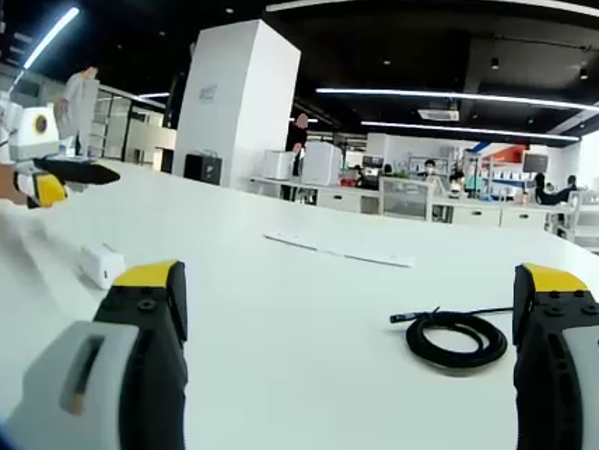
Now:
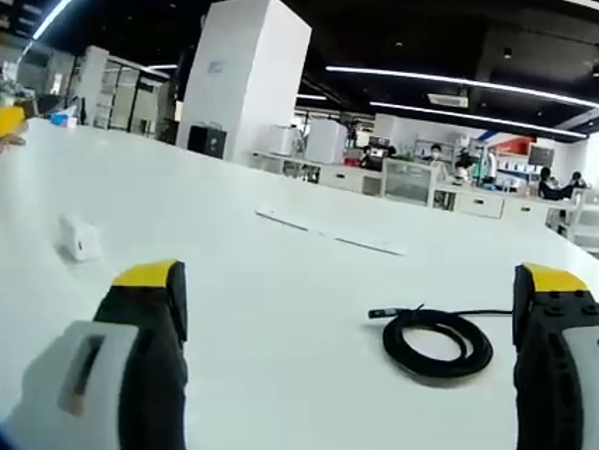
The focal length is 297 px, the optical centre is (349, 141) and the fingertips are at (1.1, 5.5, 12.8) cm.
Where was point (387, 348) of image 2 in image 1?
[410, 346]
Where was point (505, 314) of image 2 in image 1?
[512, 312]
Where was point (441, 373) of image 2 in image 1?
[461, 364]
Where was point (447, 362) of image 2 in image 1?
[466, 354]
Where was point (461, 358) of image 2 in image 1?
[478, 350]
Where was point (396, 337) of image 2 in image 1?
[419, 336]
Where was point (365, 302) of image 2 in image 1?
[382, 309]
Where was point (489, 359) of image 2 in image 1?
[504, 350]
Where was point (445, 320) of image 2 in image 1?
[461, 319]
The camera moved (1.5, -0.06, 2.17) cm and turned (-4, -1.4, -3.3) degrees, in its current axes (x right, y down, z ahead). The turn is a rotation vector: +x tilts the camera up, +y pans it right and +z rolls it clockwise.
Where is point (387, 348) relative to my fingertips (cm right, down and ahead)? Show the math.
In image 1: (410, 346)
Lens distortion: too large to triangulate
Depth ≈ 18.4 cm
Right of the camera ≈ 2.8 cm
Down from the camera ≈ 15.7 cm
Offset = (right, down, depth) - fingertips = (2.8, 15.7, 18.4) - (1.1, 5.5, 12.8) = (1.7, 10.2, 5.6) cm
If I closed now, would that point be between the fingertips? no
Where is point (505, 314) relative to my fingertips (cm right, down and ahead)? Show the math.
In image 1: (512, 312)
Lens distortion: too large to triangulate
Depth ≈ 25.6 cm
Right of the camera ≈ 17.4 cm
Down from the camera ≈ 19.4 cm
Offset = (right, down, depth) - fingertips = (17.4, 19.4, 25.6) - (1.1, 5.5, 12.8) = (16.3, 13.9, 12.8) cm
If I closed now, would that point be between the fingertips? no
